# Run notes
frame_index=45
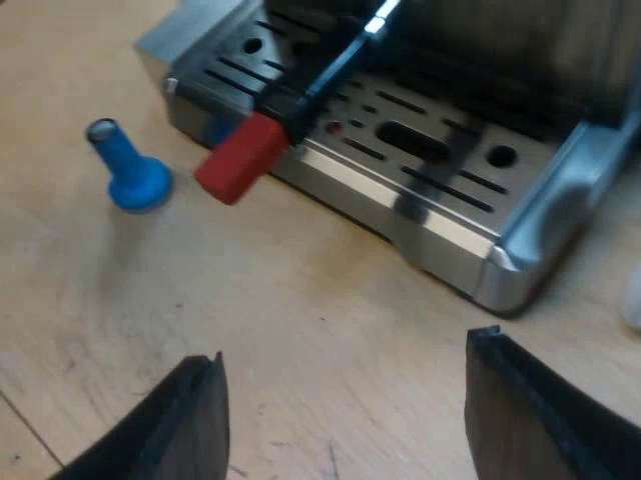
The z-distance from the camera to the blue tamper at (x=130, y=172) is 0.469 m.
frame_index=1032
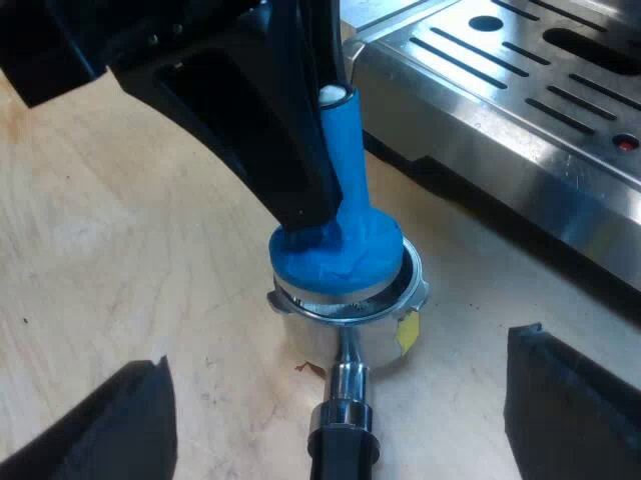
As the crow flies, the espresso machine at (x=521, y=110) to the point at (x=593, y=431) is 0.224 m.
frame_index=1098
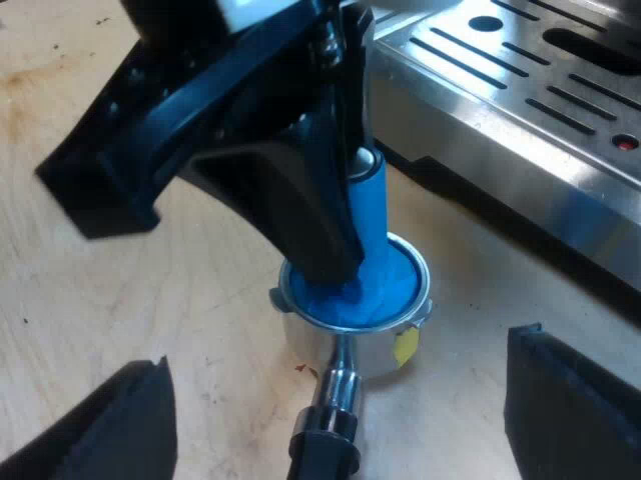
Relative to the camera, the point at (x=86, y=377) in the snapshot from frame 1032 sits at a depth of 0.265 m.
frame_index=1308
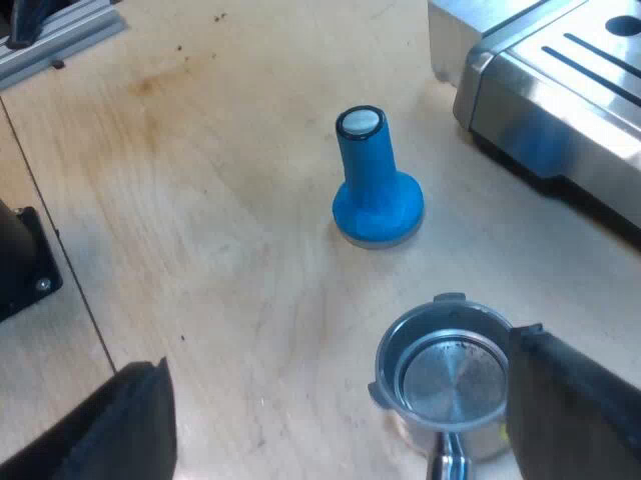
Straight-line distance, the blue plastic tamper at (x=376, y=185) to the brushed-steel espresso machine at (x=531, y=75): 0.094 m.
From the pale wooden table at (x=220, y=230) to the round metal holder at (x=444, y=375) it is 0.166 m.
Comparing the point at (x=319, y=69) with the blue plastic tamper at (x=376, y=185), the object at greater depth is the point at (x=319, y=69).
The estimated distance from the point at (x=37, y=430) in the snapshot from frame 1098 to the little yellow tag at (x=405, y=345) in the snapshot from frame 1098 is 0.152 m.
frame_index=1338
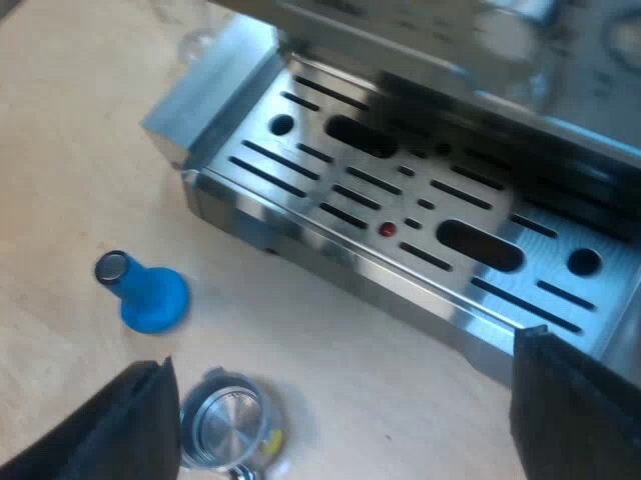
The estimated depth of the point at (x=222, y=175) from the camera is 0.425 m.
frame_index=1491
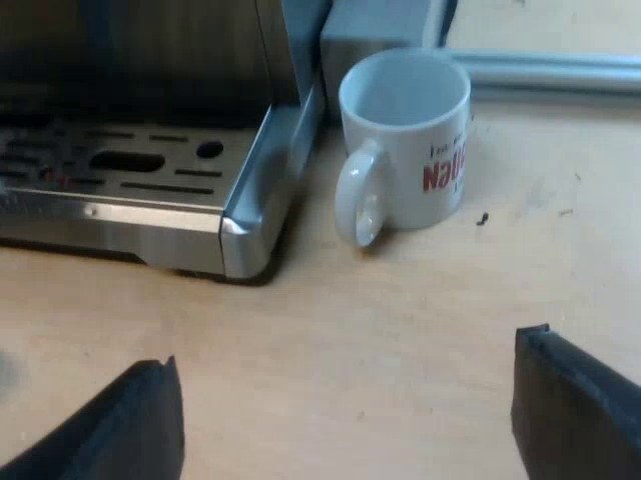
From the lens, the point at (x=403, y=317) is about 0.385 m away.
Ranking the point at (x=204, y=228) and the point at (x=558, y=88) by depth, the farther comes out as the point at (x=558, y=88).
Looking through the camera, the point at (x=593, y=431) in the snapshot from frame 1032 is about 0.082 m away.
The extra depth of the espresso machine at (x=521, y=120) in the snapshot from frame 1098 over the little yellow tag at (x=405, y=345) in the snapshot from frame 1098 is 0.037 m.
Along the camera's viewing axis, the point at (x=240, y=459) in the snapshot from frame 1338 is 0.355 m out.
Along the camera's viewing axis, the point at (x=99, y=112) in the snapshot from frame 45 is 0.560 m out.
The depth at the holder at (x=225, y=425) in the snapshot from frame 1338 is 0.387 m.
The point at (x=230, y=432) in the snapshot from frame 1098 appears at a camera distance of 0.243 m.
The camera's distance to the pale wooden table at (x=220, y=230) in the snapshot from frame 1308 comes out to 0.363 m.
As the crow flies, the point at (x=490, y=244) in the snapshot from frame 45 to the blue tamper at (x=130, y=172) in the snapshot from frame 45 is 0.276 m.
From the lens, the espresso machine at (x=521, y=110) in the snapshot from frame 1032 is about 0.281 m away.
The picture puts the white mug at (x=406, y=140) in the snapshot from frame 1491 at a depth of 0.364 m.
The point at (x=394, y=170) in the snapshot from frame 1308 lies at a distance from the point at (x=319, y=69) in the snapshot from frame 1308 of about 0.157 m.
